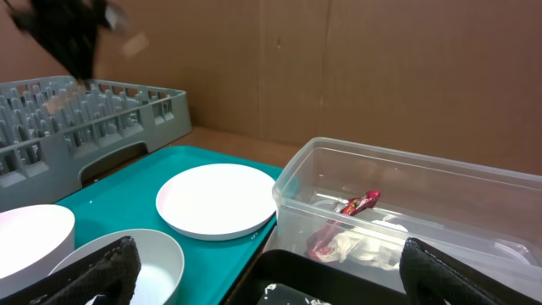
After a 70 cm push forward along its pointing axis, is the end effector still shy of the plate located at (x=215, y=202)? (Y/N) N
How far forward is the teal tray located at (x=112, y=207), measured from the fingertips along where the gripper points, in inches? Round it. approx. 11 in
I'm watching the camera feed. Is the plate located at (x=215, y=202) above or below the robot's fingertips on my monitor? above
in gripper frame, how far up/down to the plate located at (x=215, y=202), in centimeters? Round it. 18 cm down
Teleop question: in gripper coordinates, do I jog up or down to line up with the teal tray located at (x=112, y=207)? down
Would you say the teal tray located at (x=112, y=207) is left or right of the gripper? left
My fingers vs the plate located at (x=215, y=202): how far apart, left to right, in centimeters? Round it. 8 cm to the left
